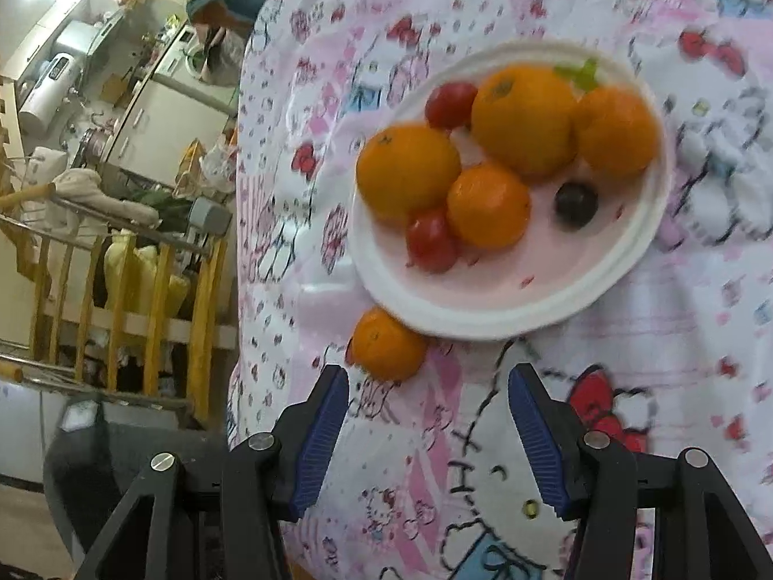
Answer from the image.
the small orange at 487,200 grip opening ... 0.042 m
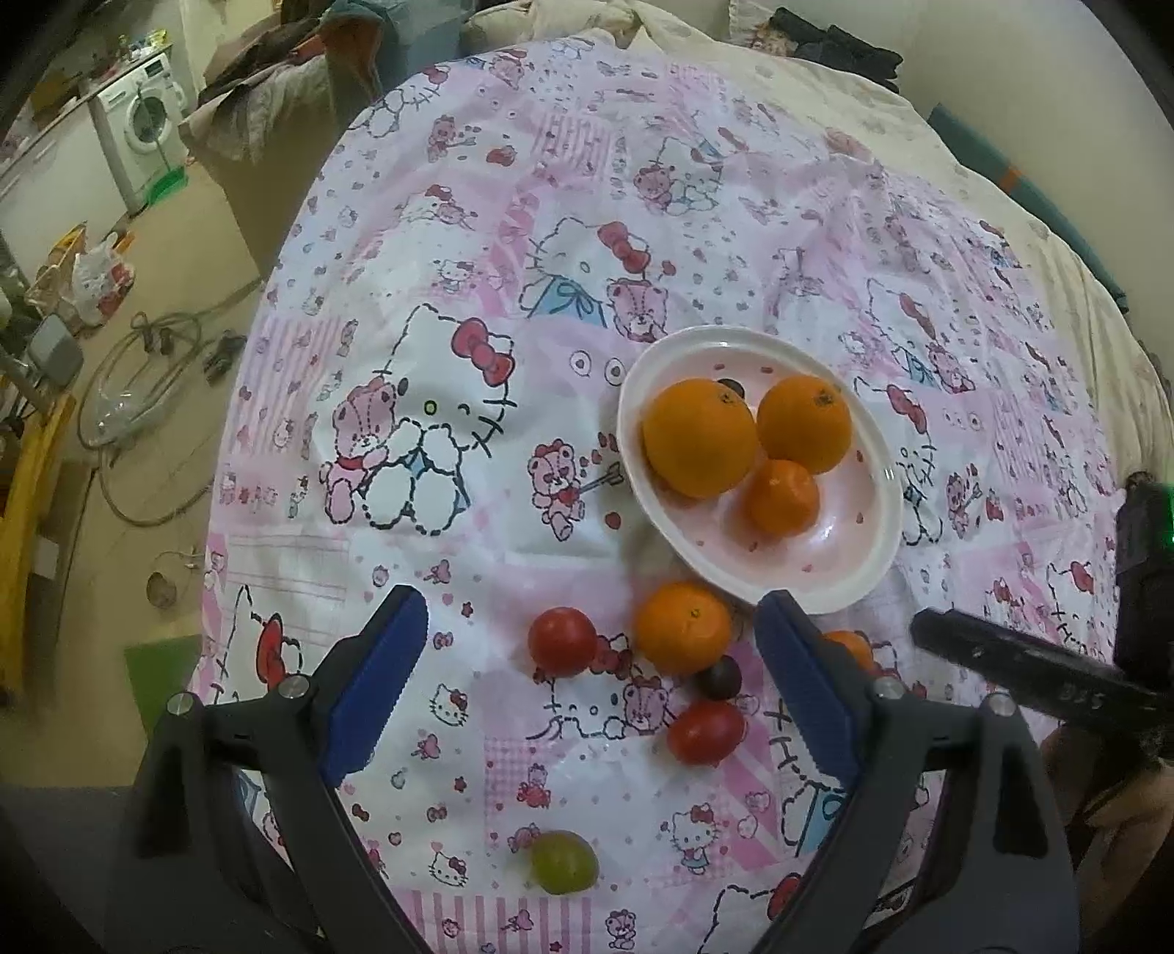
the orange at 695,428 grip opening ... 0.061 m
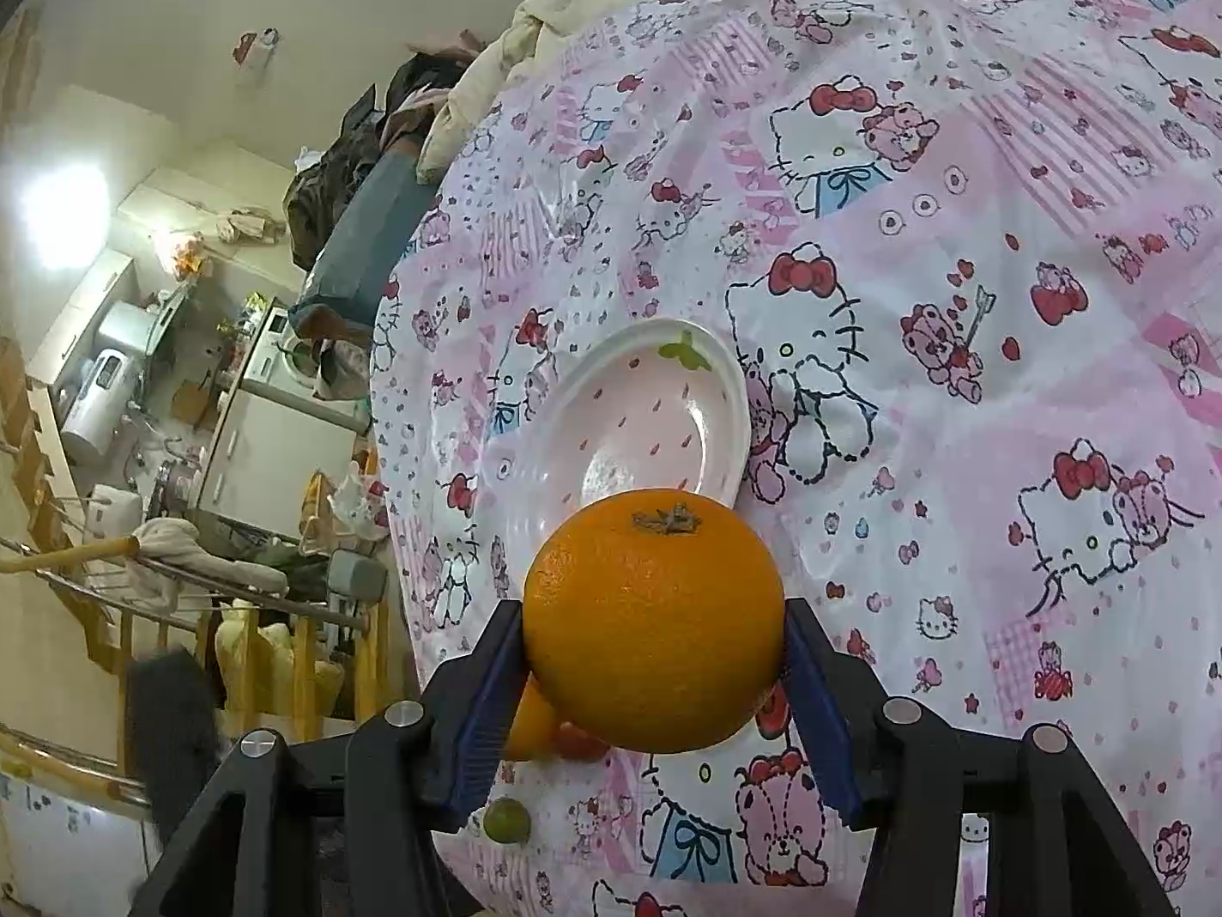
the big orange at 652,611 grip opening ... 0.054 m
